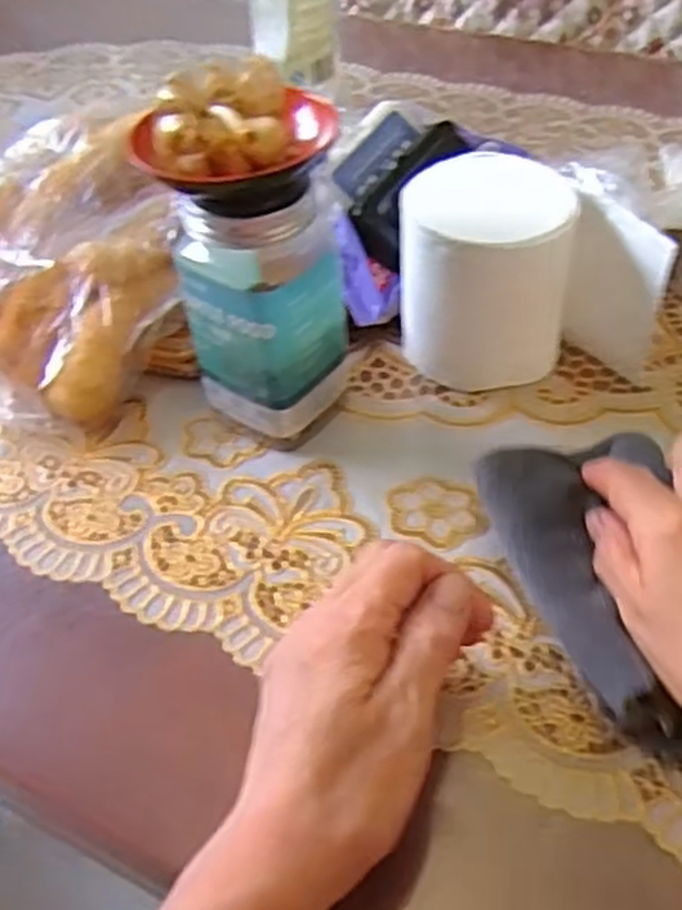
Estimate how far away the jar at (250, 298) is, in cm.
45.6
